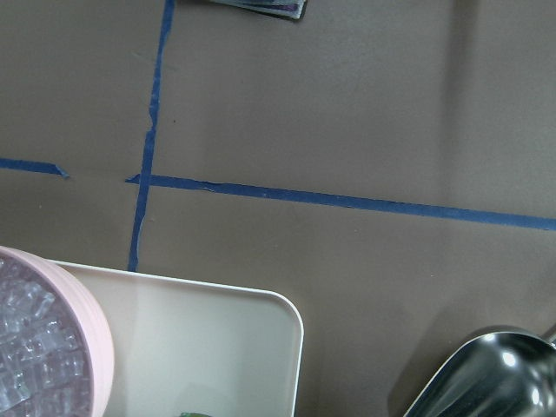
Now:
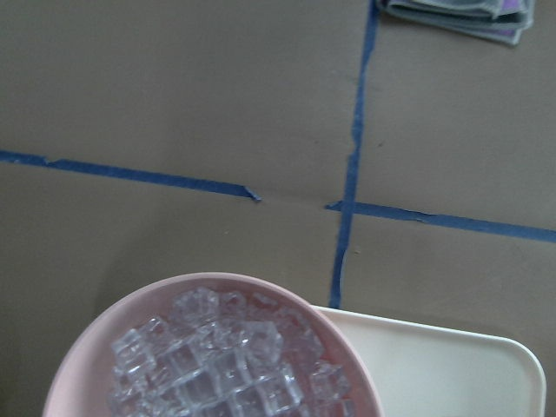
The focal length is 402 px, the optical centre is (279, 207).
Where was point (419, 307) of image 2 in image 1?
[205, 267]
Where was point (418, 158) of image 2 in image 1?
[207, 132]
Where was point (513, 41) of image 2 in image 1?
[297, 15]
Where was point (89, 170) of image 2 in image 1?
out of view
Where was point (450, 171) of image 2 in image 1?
[235, 143]
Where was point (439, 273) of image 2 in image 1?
[223, 236]
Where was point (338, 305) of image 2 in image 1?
[135, 268]
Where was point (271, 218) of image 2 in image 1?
[78, 192]
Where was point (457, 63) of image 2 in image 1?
[244, 40]
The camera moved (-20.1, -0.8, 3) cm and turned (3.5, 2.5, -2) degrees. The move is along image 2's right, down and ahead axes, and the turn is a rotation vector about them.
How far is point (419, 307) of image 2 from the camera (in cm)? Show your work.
In image 1: (205, 267)
Lens distortion: small
Corrected for the turn = (205, 267) rotated by (-3.5, -2.5, 2) degrees = (183, 290)
Disparity in x = 183 - 419 = -236 px
Pixels from centre = 183 - 279 = -96 px
Depth = (focal length * move right - pixels from centre * move ahead) / disparity = (402 * (-20.1) - (-96) * 3) / (-236) = (-8080.2 - (-288)) / (-236) = -7792.2 / (-236) = 33.0 cm
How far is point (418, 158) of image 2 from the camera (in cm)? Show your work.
In image 1: (207, 132)
Lens distortion: small
Corrected for the turn = (207, 132) rotated by (-3.5, -2.5, 2) degrees = (192, 154)
Disparity in x = 192 - 418 = -226 px
Pixels from centre = 192 - 279 = -87 px
Depth = (focal length * move right - pixels from centre * move ahead) / disparity = (402 * (-20.1) - (-87) * 3) / (-226) = (-8080.2 - (-261)) / (-226) = -7819.2 / (-226) = 34.6 cm
